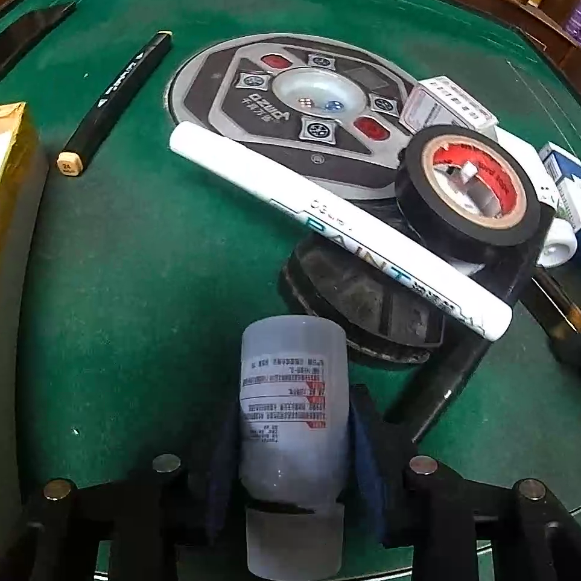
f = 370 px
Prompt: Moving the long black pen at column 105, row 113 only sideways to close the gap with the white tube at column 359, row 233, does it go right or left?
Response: right

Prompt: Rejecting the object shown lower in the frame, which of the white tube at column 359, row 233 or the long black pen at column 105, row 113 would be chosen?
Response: the long black pen

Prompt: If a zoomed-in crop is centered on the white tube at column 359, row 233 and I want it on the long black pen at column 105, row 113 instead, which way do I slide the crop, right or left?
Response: left

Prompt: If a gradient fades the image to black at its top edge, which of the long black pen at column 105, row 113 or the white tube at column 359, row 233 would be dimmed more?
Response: the long black pen

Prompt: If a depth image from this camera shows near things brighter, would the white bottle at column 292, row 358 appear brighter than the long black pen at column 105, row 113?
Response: yes

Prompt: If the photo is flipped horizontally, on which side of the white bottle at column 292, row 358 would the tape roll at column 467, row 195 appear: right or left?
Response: left

